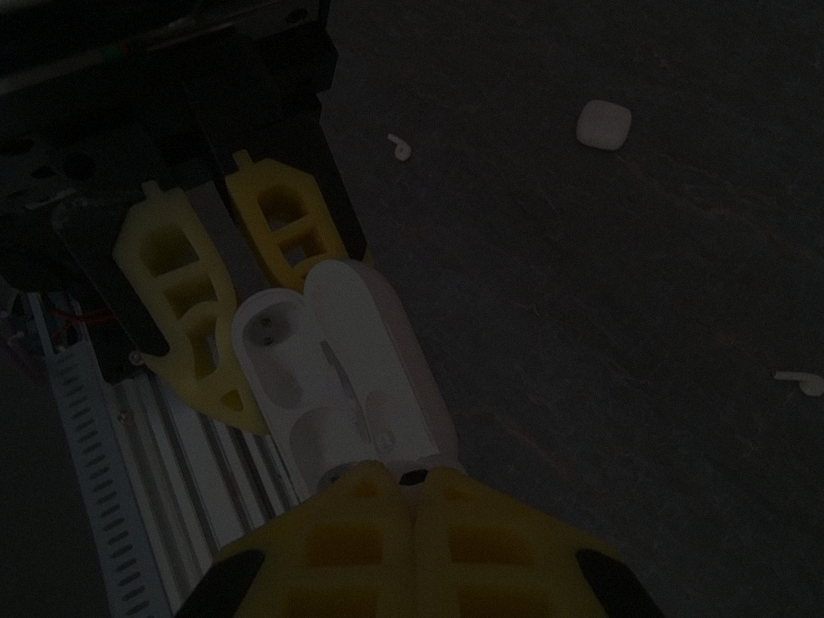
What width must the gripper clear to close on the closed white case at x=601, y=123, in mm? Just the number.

45

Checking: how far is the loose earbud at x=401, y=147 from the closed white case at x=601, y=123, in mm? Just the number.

182

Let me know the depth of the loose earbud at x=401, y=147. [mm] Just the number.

474

